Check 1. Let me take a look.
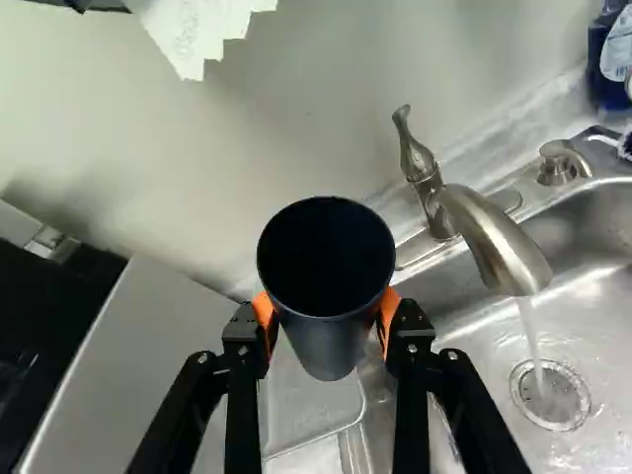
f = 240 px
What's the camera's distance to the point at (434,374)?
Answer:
4.5 inches.
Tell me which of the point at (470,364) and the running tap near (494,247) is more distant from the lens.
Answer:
The running tap near (494,247).
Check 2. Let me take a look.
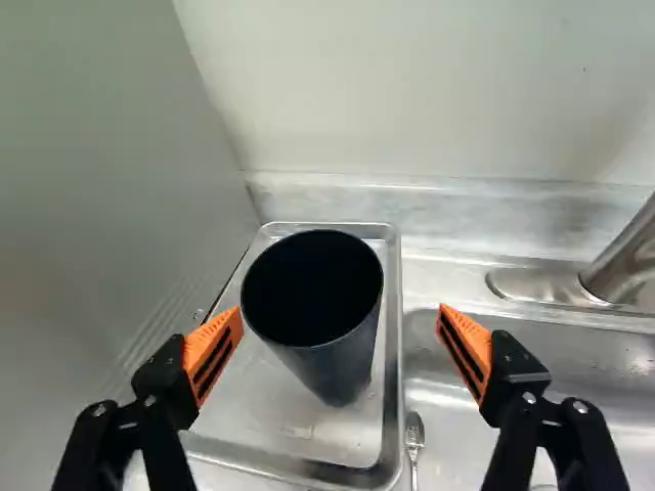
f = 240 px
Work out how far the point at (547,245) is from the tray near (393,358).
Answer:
11.8 inches.
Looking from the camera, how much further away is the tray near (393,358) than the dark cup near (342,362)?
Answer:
5.0 inches.
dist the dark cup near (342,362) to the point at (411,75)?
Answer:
12.3 inches.
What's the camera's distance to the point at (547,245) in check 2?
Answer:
14.5 inches.
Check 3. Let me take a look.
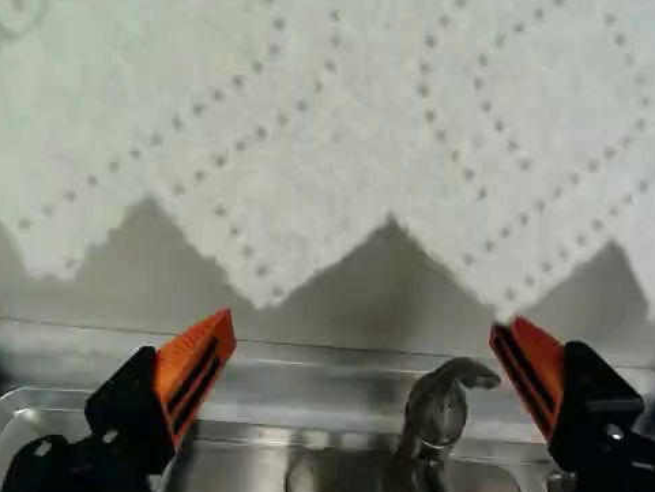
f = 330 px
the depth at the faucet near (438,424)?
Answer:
9.9 inches.
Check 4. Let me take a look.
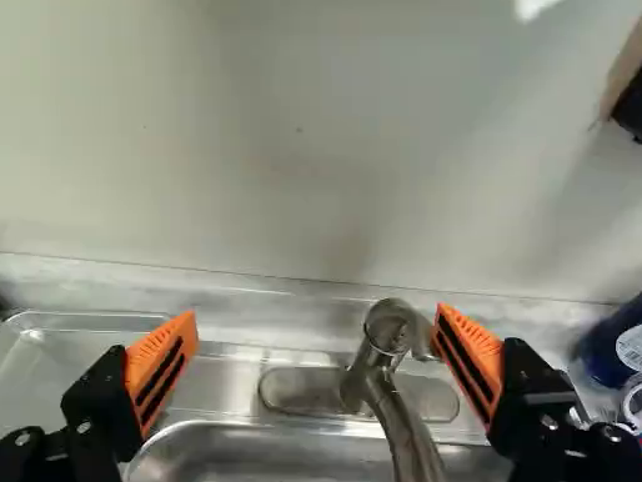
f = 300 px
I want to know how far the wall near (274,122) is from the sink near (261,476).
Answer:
19.7 inches.
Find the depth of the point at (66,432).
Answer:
3.8 inches.
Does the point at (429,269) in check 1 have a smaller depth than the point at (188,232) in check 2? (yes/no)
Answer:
No.
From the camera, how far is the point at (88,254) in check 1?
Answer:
15.1 inches.
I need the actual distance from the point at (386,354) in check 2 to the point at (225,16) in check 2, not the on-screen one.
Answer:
16.9 inches.
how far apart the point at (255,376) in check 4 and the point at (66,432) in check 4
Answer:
12.8 inches.
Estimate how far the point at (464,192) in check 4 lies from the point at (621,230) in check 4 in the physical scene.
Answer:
7.7 inches.
